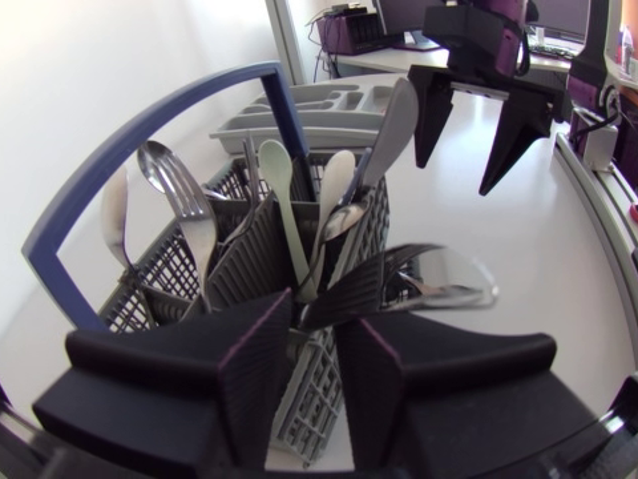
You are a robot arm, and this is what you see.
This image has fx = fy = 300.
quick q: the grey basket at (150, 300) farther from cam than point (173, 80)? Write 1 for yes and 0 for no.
0

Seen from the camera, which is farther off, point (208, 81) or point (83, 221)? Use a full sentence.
Comparing point (83, 221) and point (208, 81), the more distant object is point (83, 221).

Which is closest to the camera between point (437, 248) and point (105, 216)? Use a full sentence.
Looking at point (437, 248) and point (105, 216), the camera sits closer to point (105, 216).

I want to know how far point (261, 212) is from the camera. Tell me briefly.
The depth at point (261, 212) is 21.0 cm.

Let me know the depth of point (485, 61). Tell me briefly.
The depth of point (485, 61) is 18.1 cm.

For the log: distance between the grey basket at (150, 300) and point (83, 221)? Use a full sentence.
Point (83, 221) lies at a distance from the grey basket at (150, 300) of about 51.6 cm.

